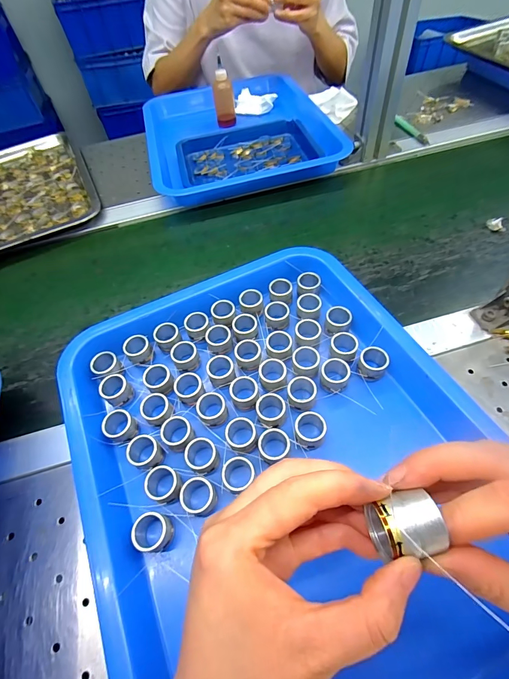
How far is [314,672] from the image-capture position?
4.64 inches

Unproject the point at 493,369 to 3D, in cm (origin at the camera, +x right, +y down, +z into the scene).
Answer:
(22.4, 2.8, 31.6)

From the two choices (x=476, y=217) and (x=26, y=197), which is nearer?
(x=476, y=217)

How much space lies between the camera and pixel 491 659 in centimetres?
21.3

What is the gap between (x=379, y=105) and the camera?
46.8 cm

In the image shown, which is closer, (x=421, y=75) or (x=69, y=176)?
(x=69, y=176)

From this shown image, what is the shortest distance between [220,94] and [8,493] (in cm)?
66.5

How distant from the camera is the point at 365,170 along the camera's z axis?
54.3 cm

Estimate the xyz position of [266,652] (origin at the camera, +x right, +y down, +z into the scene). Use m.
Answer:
(0.004, 0.110, 0.119)

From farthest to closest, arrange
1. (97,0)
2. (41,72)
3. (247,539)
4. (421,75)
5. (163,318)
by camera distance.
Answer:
(41,72)
(97,0)
(421,75)
(163,318)
(247,539)

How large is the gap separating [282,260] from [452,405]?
0.215 metres

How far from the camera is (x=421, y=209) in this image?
463mm

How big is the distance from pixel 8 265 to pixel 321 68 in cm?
77.2

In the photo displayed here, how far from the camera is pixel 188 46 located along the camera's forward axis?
2.142 feet

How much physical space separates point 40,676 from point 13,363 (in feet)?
0.899

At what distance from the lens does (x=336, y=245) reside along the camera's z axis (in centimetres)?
43.4

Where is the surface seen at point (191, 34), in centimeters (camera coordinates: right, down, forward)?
(-11.8, -56.9, 63.2)

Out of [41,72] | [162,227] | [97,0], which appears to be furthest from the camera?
[41,72]

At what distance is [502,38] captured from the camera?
0.617 m

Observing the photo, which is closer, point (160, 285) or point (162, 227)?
point (160, 285)

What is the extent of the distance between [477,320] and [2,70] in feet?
5.637

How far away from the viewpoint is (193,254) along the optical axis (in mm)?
447

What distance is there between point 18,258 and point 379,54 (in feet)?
1.813
